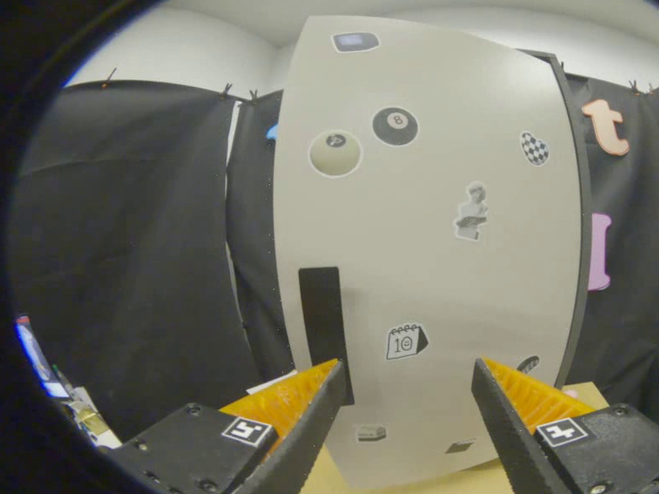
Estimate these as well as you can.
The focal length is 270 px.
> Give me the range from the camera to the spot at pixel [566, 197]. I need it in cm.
Approximately 24.0 centimeters
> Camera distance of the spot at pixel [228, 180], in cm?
Approximately 112.6 centimeters
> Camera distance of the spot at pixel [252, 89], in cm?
Approximately 115.0 centimeters
